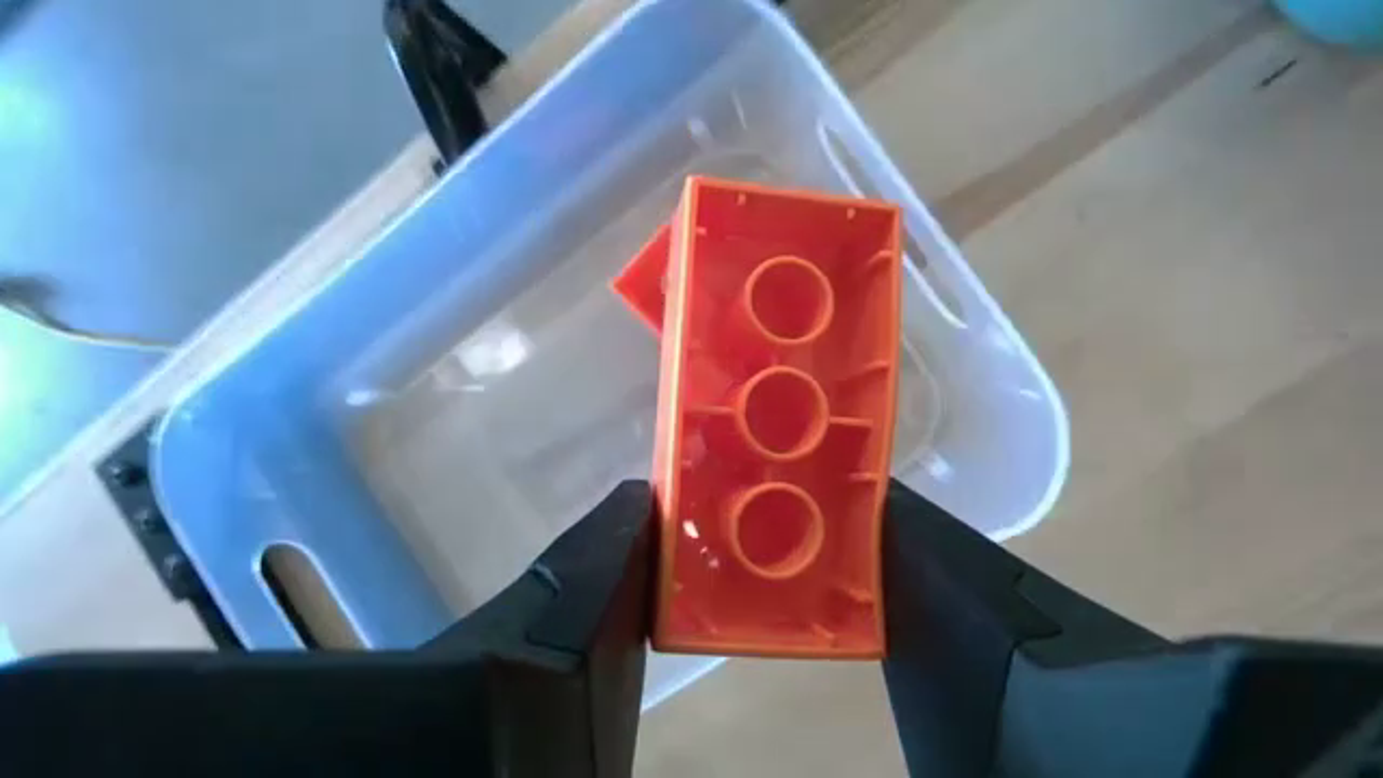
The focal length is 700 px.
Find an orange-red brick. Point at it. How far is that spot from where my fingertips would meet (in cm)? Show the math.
Where the fingertips would meet: pixel (761, 518), depth ≈ 11.0 cm
Orange-red brick: pixel (781, 411), depth ≈ 9.6 cm
Ahead = object depth - fingertip depth = 9.6 - 11.0 = -1.4 cm
Right of the fingertips ≈ 0.1 cm
Down from the fingertips ≈ -1.7 cm
Distance = sqrt(ahead^2 + right^2 + down^2) = sqrt((-1.4)^2 + 0.1^2 + (-1.7)^2) = 2.2 cm
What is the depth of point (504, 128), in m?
0.17
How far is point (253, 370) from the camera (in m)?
0.21
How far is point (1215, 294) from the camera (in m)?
0.20
